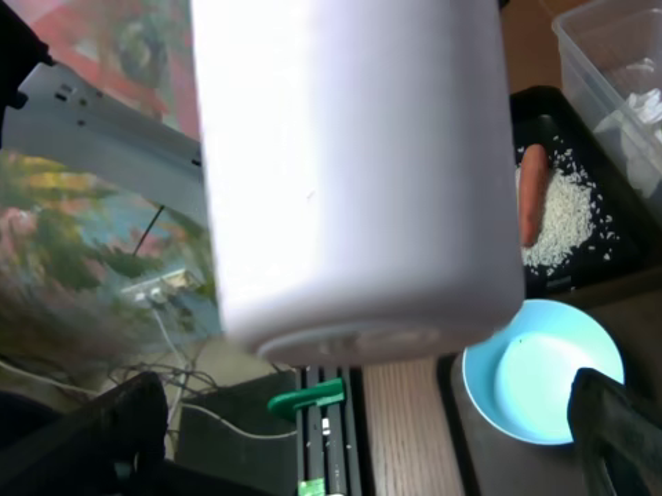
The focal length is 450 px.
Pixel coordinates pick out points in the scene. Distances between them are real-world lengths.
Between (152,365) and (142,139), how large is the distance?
1519mm

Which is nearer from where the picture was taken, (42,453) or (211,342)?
(42,453)

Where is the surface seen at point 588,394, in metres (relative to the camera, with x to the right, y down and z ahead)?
(0.051, 0.029, 0.086)

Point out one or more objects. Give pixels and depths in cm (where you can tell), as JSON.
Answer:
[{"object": "black bin", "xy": [610, 262], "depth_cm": 41.6}, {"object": "cup", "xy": [349, 179]}, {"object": "carrot", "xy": [533, 193], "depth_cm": 47.2}]

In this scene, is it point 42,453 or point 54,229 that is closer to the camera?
point 42,453

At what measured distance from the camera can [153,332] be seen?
1.648m

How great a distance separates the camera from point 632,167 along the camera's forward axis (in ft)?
1.406

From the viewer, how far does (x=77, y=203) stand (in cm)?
119.5

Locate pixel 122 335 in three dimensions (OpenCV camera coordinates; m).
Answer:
(-0.746, 0.314, 1.646)

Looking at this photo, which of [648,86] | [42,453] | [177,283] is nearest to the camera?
[42,453]

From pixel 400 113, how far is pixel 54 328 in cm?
181.0

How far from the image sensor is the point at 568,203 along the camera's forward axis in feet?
1.543

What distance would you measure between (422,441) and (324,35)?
0.392 m

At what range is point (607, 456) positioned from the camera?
7.9cm

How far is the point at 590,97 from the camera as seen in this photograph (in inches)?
18.65

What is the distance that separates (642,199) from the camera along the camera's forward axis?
432mm

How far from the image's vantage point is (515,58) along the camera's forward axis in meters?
0.641

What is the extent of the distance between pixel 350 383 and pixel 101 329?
1.440m
